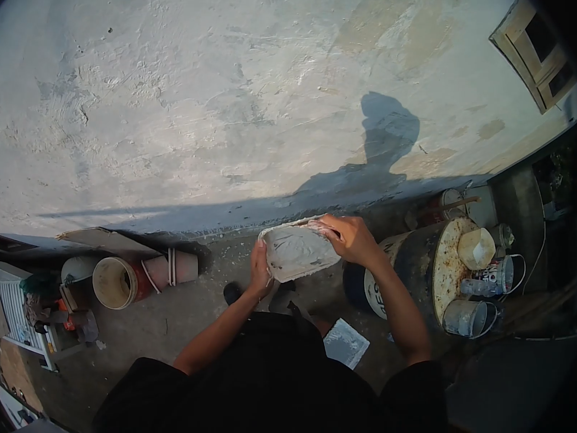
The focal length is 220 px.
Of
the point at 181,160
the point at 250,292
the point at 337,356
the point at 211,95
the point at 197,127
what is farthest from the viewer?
the point at 337,356

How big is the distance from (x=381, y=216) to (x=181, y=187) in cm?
158.6

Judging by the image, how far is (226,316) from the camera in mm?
391

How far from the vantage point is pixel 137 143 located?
0.351 m

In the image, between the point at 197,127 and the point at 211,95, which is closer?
the point at 211,95

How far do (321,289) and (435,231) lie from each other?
36.68 inches

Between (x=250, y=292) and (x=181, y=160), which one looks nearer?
(x=250, y=292)

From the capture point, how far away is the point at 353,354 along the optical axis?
1.002 meters

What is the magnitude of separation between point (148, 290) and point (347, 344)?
1283 mm

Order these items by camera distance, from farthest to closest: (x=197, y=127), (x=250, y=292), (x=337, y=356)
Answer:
(x=337, y=356)
(x=250, y=292)
(x=197, y=127)

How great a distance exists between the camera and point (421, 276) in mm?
786

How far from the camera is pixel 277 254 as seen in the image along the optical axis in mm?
484

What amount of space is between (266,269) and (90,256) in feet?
4.817

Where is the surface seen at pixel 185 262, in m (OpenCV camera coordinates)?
(-0.627, 0.284, 1.226)

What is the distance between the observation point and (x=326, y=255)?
1.698ft

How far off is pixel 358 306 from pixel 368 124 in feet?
4.716

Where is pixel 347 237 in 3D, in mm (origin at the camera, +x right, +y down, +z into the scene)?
(104, 37, 378)

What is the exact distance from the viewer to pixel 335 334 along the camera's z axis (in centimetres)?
100.8

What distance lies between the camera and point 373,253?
1.228 feet

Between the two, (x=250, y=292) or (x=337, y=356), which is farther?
(x=337, y=356)

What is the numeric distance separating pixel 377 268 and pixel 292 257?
196 millimetres

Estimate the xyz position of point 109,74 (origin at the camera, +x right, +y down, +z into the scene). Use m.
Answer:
(-0.238, -0.199, 0.178)

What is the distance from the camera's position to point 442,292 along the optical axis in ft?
2.379
